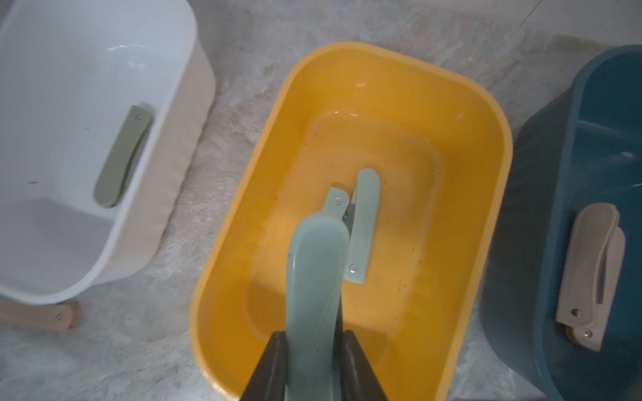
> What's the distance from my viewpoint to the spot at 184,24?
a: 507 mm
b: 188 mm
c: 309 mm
b: 188 mm
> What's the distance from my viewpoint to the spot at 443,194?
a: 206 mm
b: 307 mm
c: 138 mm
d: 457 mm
a: 206 mm
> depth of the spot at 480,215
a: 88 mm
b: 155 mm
b: 155 mm
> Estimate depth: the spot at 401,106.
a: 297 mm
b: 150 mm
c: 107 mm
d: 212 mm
d: 212 mm
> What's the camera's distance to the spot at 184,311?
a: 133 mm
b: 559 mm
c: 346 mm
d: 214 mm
d: 214 mm
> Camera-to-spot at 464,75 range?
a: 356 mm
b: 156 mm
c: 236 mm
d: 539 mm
c: 236 mm
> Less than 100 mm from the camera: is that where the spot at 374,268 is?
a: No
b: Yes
a: No
